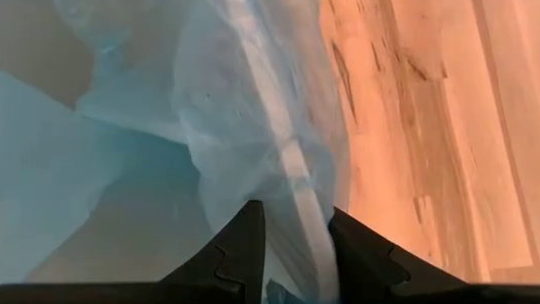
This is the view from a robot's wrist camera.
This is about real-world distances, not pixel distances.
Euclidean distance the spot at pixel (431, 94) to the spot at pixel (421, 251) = 6.7 in.
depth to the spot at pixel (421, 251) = 13.4 in.
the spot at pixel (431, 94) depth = 14.4 in.
